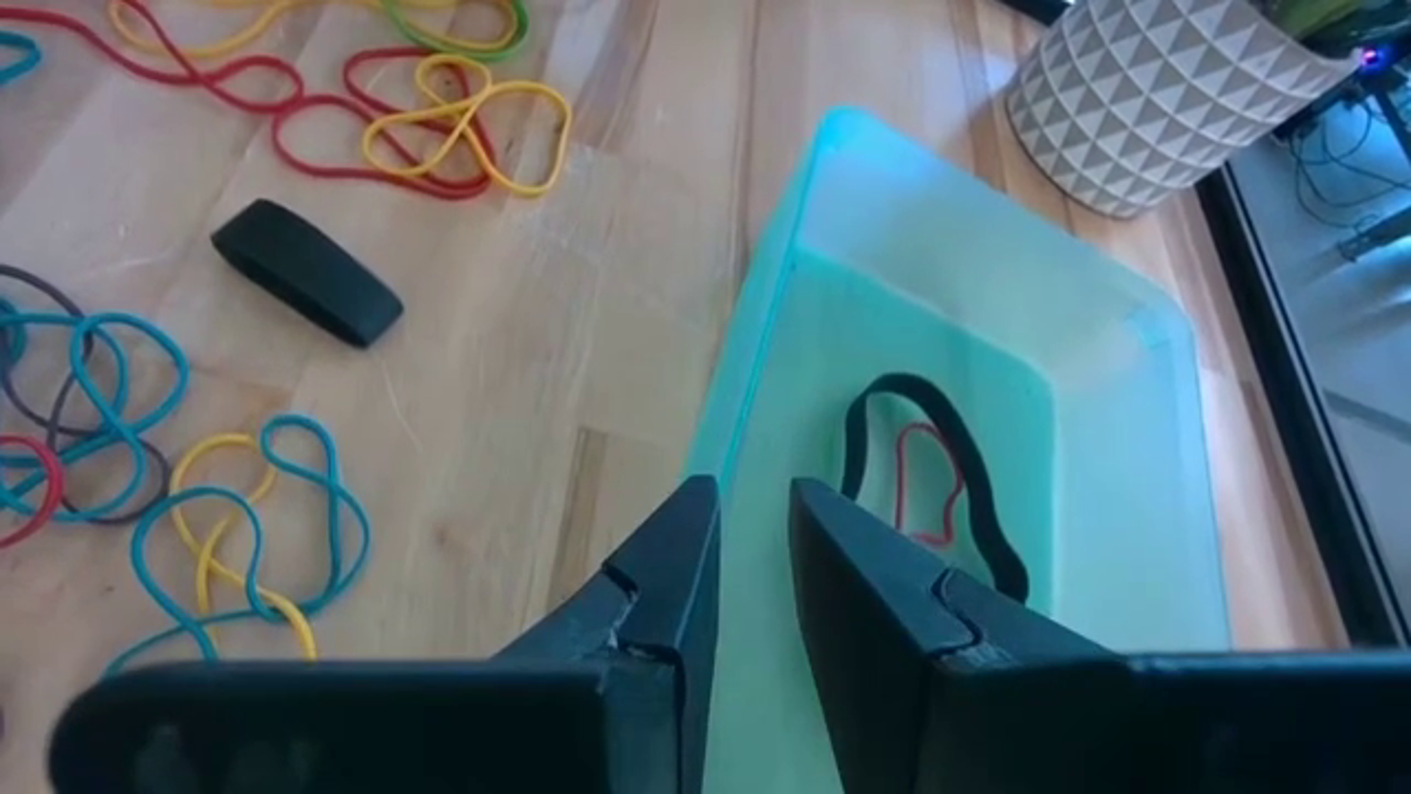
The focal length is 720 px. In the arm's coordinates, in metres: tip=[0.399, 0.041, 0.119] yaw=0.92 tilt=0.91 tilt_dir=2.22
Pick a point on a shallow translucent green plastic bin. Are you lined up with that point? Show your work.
Shallow translucent green plastic bin: at (918, 279)
Where the gripper would land, going straight down: (593, 651)
Error right in the image: about 0.138 m
Error up in the image: about 0.173 m
Image right, in the arm's axes = (cos(yaw), sin(yaw)) = (cos(0.92), sin(0.92)) = (0.606, 0.796)
Image up, in the arm's axes = (-sin(yaw), cos(yaw)) = (-0.796, 0.606)
Move = error right * image right + error up * image up = 0.138 * (0.606, 0.796) + 0.173 * (-0.796, 0.606) = (-0.054, 0.215) m
New position = tip + move = (0.399, 0.041) + (-0.054, 0.215) = (0.345, 0.256) m
Length of the move = sqrt((-0.054)^2 + 0.215^2) = 0.222 m
Lined up (within 0.02 m)? 0.222 >= 0.02, so no
